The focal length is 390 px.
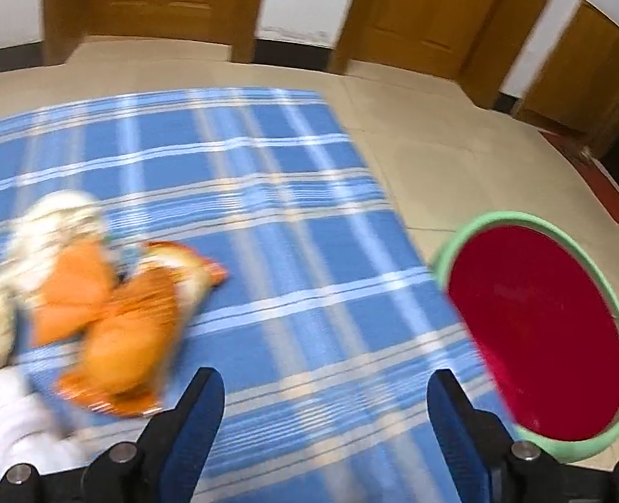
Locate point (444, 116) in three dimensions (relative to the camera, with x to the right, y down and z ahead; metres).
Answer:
(0.639, -0.656, 1.715)

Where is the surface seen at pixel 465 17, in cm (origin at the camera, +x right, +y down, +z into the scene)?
(83.6, -131.4, 174.6)

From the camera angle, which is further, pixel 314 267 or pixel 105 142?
pixel 105 142

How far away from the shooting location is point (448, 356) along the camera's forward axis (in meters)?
0.221

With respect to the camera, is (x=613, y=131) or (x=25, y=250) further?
(x=613, y=131)

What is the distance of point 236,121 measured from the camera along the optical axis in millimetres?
326

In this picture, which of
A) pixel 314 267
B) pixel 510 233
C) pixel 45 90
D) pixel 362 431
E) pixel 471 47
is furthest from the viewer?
pixel 471 47

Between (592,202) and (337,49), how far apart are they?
5.002 ft

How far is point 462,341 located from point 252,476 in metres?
0.152

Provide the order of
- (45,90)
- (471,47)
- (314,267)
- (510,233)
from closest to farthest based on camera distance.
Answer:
(314,267)
(510,233)
(45,90)
(471,47)

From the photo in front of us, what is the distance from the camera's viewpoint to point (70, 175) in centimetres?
24.8

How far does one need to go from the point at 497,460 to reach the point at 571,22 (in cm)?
233.3

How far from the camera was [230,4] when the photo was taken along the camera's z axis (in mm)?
1525

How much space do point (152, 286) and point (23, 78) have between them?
1822mm

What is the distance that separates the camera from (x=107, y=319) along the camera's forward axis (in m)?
0.146

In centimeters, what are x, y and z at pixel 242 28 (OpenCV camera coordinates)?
(-29.9, -96.4, 146.4)

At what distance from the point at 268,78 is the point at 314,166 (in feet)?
4.640

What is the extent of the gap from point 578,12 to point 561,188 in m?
1.013

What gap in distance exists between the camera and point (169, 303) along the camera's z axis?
159mm

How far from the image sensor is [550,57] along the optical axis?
166.6 centimetres

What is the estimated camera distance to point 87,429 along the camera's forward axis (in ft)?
0.494

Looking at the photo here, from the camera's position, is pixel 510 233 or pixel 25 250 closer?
pixel 25 250

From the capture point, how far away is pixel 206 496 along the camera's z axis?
14.7 cm
